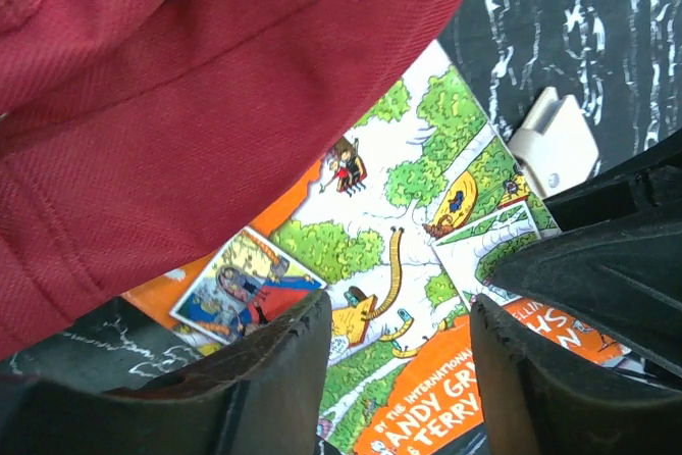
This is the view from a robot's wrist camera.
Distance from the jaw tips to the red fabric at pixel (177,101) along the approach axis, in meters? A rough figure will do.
approx. 0.02 m
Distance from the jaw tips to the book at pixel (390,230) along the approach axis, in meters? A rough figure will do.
approx. 0.03 m
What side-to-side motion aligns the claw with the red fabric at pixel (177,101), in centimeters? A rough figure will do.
6 cm left
